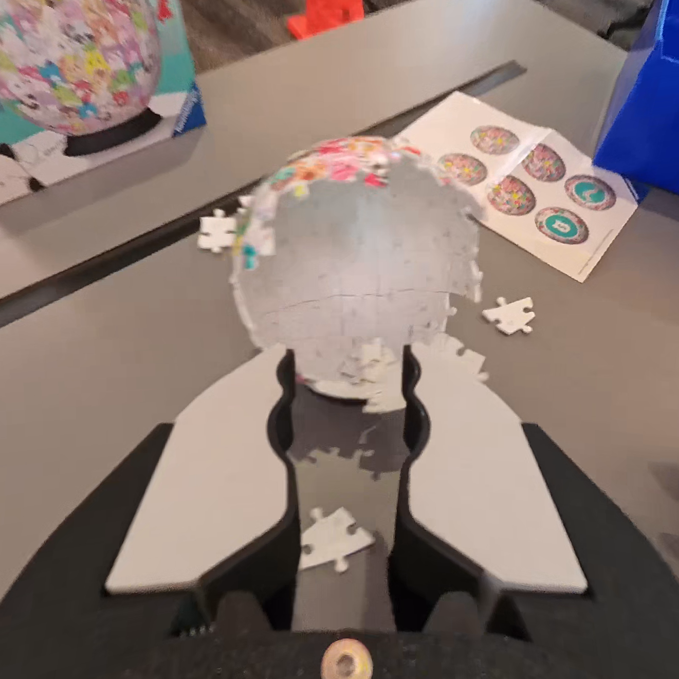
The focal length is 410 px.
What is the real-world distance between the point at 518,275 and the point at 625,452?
14.7 cm

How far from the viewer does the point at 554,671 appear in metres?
0.04

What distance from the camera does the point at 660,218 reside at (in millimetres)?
362

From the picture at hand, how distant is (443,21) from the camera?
0.52 metres

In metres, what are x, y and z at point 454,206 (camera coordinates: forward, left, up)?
(0.204, -0.056, 0.062)

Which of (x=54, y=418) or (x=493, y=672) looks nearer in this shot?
(x=493, y=672)

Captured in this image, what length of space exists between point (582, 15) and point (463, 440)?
105.79 inches

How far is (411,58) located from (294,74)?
0.13 meters

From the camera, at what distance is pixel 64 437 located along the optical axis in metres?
0.24

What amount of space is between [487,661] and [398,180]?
17.9 cm

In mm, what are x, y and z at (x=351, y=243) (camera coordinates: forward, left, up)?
(197, -7, 42)

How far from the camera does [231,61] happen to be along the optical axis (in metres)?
1.69

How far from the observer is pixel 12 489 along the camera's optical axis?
226 millimetres

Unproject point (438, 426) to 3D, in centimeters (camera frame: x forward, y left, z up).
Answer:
(9.0, -2.2, -2.0)

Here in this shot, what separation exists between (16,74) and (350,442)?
32.2 centimetres

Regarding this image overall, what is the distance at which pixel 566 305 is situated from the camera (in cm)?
30.8

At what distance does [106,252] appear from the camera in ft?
1.05

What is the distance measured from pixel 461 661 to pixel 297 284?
17.1cm

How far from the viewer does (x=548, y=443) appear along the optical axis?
0.08 meters
